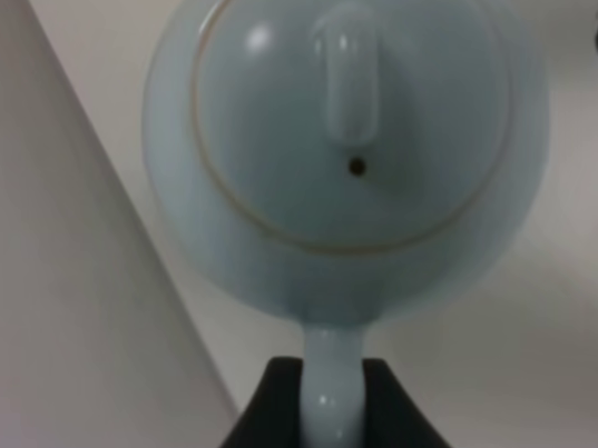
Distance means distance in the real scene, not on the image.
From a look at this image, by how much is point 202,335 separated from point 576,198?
167 millimetres

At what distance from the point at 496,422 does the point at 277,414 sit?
0.14 meters

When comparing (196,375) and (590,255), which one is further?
(196,375)

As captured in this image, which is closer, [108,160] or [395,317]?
[395,317]

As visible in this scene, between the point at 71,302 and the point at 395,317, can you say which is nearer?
the point at 395,317

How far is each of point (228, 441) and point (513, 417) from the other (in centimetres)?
14.4

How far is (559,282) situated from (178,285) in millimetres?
157

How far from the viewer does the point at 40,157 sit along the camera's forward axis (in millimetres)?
308

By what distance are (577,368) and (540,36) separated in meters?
0.09

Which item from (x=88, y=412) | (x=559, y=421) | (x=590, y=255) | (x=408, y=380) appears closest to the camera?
(x=590, y=255)

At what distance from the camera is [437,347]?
21.8 centimetres

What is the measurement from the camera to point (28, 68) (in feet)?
1.02

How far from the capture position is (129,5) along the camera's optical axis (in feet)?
0.81

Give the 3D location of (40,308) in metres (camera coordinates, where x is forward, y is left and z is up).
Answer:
(0.296, 0.111, -0.037)

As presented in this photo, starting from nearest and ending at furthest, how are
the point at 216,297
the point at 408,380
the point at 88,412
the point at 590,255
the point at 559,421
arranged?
the point at 590,255 < the point at 559,421 < the point at 408,380 < the point at 216,297 < the point at 88,412

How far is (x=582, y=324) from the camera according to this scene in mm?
187

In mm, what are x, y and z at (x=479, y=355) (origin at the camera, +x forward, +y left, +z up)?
(210, -56, -41)

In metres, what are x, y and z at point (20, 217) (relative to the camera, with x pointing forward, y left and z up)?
(0.300, 0.121, 0.003)

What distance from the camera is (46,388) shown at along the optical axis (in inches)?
11.44

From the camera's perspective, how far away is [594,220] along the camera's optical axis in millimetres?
175

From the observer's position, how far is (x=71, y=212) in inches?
12.22

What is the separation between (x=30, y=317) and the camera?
0.963ft

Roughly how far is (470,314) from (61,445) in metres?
0.18
